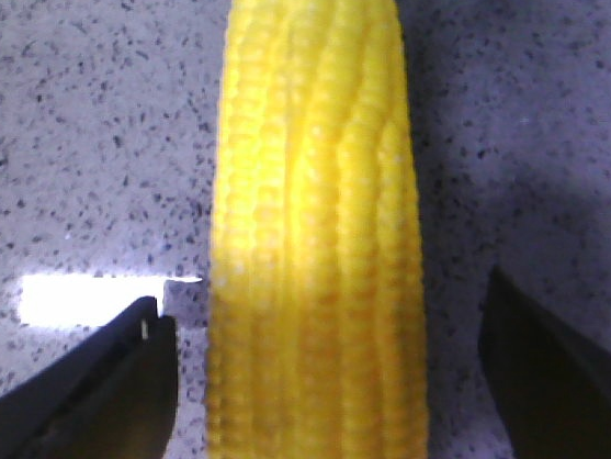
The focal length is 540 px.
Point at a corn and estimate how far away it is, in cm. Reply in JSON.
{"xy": [316, 360], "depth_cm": 10.5}
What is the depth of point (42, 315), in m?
0.15
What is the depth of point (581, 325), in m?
0.15
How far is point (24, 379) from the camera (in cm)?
15.4
